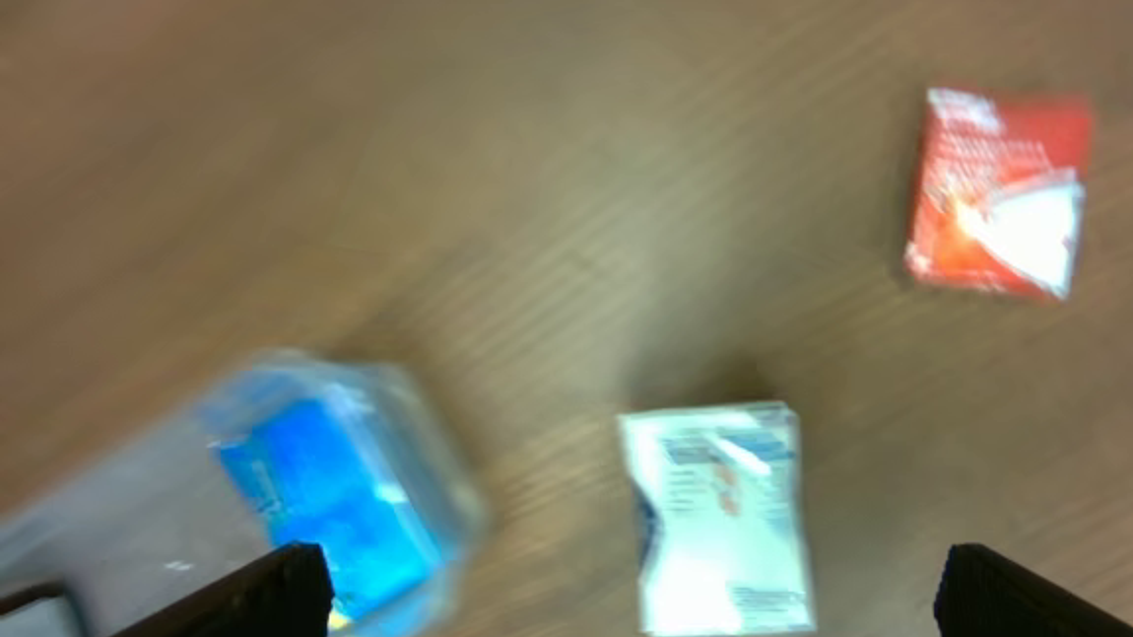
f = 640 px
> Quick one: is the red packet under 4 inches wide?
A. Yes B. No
A
